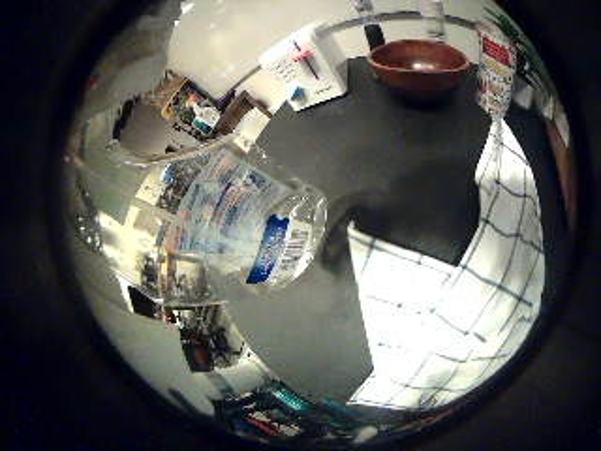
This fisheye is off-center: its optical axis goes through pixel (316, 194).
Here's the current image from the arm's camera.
Checking: how far is pixel x=290, y=117 from my camera right now?
A) 15 inches
B) 8 inches
C) 30 inches
Answer: A
Find the distance between pixel x=385, y=299 and the camera.
A) 5 inches
B) 1 inch
C) 2 inches
D) 9 inches
Answer: A
Find the distance between pixel x=406, y=109 and the camera.
A) 8 inches
B) 18 inches
C) 38 inches
Answer: A
